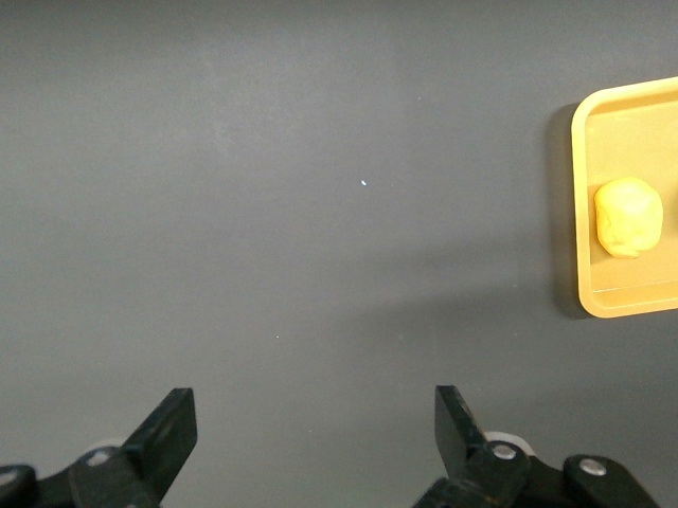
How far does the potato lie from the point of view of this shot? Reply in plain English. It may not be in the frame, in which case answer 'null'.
It's 441 millimetres away.

